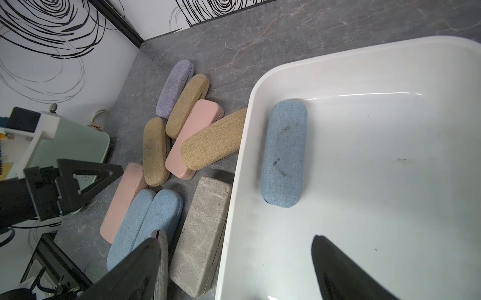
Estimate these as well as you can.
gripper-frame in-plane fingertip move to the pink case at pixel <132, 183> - 23.7 cm left; 14.9 cm down
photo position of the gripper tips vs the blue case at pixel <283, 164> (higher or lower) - lower
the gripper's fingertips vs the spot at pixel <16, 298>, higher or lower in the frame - higher
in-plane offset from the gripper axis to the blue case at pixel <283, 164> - 6.7 cm right; 3.8 cm down
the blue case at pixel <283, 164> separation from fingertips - 16.6 cm
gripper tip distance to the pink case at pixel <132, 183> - 37.3 cm
